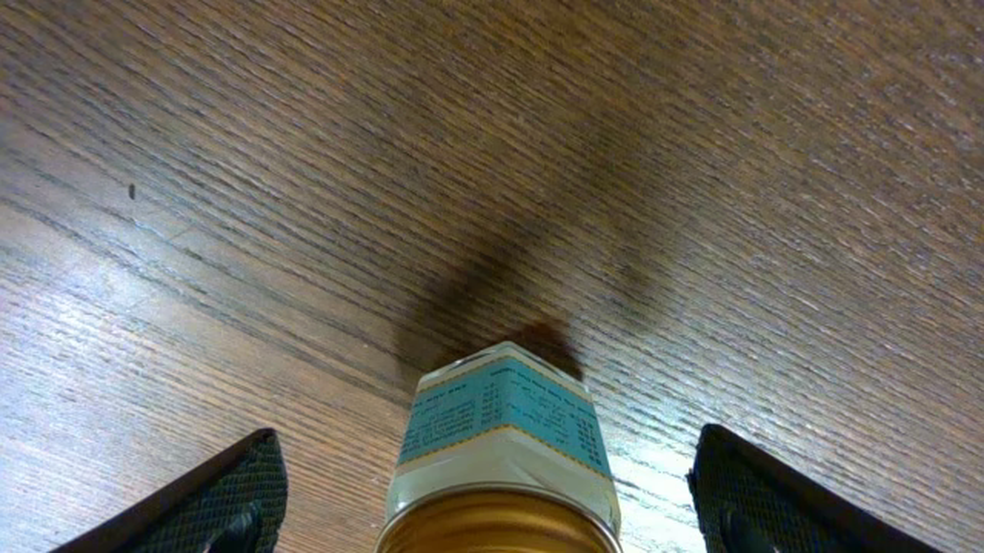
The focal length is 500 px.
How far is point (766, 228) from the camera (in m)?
0.10
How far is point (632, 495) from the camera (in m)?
0.13
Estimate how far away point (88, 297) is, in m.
0.11
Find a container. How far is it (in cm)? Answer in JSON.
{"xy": [503, 473], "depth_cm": 7.5}
